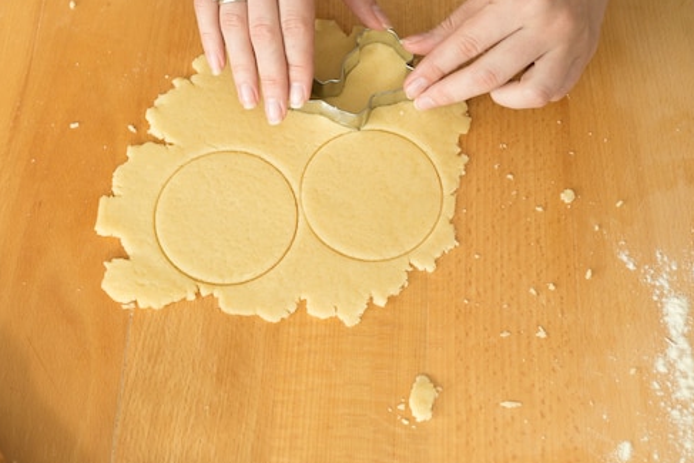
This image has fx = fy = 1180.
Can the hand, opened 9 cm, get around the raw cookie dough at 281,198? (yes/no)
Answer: no
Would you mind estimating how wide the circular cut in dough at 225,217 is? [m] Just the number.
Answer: 0.080
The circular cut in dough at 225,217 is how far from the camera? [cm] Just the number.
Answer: 66.6
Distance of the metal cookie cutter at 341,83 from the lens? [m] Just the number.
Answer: 0.687
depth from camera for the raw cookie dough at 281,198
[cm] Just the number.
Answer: 67.0
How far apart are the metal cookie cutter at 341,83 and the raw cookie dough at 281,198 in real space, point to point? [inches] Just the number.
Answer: 3.1
